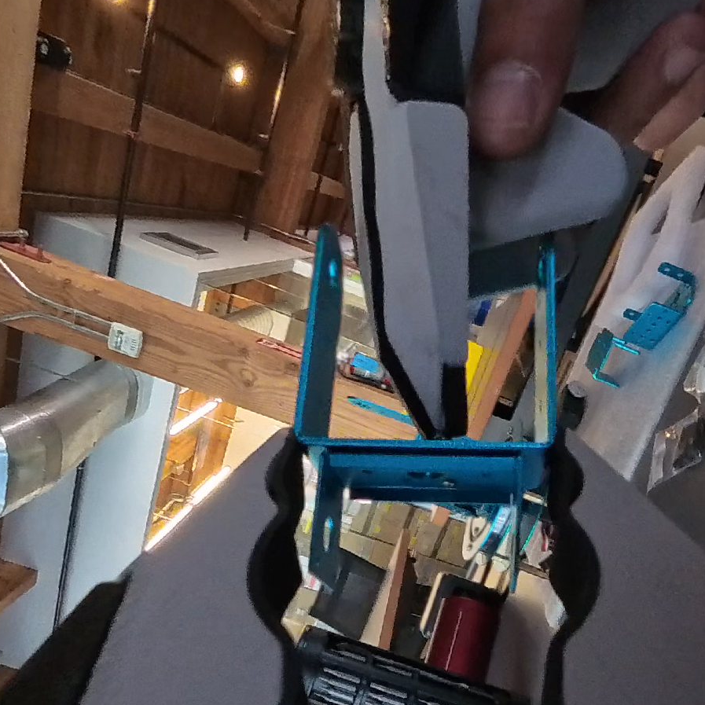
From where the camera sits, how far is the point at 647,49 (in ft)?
0.59

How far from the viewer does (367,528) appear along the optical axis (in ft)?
14.69

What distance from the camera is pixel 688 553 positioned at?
85 mm

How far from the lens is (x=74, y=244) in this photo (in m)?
4.56

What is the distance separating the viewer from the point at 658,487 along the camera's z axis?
36.3 cm

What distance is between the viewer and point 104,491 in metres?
4.86

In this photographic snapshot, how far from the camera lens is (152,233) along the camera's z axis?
5233 mm
